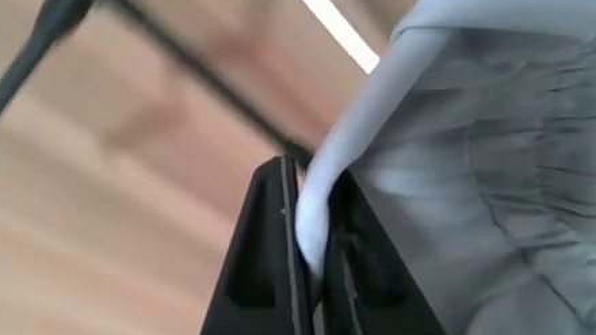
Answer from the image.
The spot at x=88, y=186 has a depth from the camera of 0.776 metres.
In camera coordinates, the spot at x=278, y=96 has a depth of 0.813 metres.
Of the two, the spot at x=390, y=10 and the spot at x=83, y=324, the farther is the spot at x=83, y=324.
The spot at x=64, y=330 has a depth from the camera of 0.964 metres.
The distance between the camera and the spot at x=161, y=331 comes out to 1.073 metres.
The actual distance between the spot at x=161, y=331 and the spot at x=278, y=96 is close to 0.677 metres.
In this image, the depth of the spot at x=184, y=282 is roughly 0.995 metres.
The estimated distance from the spot at x=64, y=330 to the spot at x=88, y=186 is 0.425 metres.
